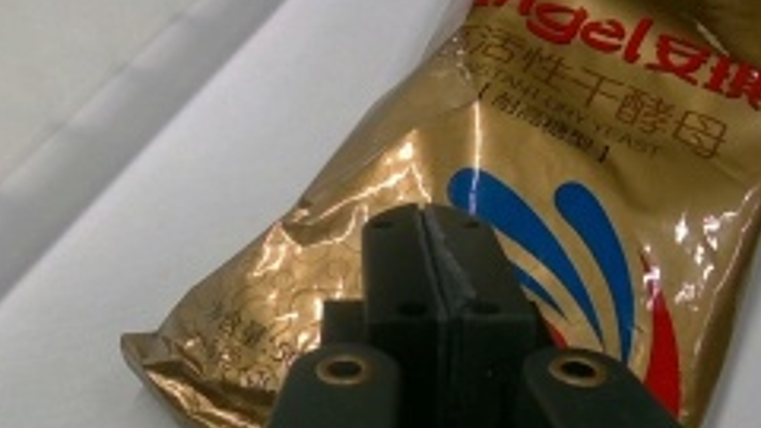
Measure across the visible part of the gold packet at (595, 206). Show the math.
True size ≈ 7.1 cm
Endpoints: (428, 58), (732, 327)
Size in pixels = √((732 − 428)² + (327 − 58)²) = 406 px
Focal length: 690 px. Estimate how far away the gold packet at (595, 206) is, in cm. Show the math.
Distance from the camera = focal length × true size ÷ size in pixels = 690 × 7.1 ÷ 406 = 12.1 cm
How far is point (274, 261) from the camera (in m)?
0.116
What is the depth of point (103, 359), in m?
0.136
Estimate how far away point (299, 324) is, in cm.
11.1
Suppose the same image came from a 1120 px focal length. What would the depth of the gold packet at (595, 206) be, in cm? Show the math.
Distance from the camera = focal length × true size ÷ size in pixels = 1120 × 7.1 ÷ 406 = 19.6 cm
